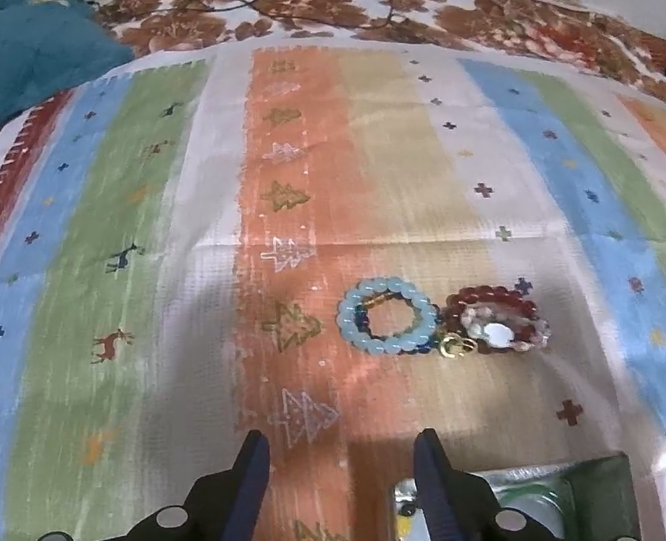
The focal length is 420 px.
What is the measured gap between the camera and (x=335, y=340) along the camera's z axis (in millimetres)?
278

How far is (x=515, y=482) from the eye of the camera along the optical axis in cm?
19.4

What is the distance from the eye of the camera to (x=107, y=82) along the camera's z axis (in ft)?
1.743

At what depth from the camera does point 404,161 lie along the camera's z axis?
40.6 centimetres

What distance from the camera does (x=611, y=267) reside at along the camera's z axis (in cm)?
33.4

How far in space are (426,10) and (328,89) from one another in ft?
1.297

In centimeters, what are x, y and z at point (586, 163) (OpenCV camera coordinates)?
(31.3, -14.7, 43.8)

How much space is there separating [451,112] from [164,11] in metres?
0.614

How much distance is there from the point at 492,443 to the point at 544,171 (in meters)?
0.316

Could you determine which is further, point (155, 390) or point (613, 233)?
point (613, 233)

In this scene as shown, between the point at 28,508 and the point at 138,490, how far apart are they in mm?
93

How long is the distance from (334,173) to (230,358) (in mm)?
207

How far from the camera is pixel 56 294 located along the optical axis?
11.76 inches

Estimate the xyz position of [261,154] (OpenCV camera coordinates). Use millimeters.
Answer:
(-71, -118, 402)

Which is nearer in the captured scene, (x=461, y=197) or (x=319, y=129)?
(x=461, y=197)

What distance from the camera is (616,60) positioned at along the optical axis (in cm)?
68.3

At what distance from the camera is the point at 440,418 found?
0.810 ft

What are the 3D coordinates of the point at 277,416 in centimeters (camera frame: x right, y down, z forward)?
(-3.4, 8.9, 24.0)

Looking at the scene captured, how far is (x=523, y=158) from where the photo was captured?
425 mm

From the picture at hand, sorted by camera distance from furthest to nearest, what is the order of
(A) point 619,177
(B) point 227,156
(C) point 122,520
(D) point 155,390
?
(A) point 619,177 → (B) point 227,156 → (D) point 155,390 → (C) point 122,520

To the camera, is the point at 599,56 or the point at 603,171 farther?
the point at 599,56

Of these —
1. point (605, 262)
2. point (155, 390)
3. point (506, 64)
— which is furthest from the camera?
point (506, 64)

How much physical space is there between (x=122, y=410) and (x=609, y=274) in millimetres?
422
